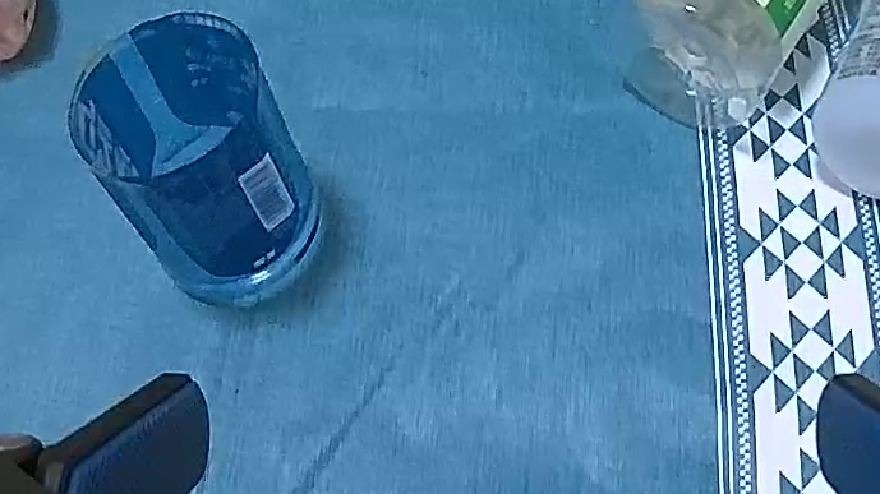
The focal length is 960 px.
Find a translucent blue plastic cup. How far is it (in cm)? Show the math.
Pixel: (238, 211)
Edge pixels: (114, 200), (285, 124)
Size in the image = √((285 − 114)² + (200 − 124)²) = 187 px
True size ≈ 5.8 cm
Depth = focal length × true size ÷ size in the image = 960 × 5.8 ÷ 187 = 29.8 cm
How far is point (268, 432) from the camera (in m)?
0.31
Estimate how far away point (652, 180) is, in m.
0.35
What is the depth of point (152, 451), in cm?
10.9
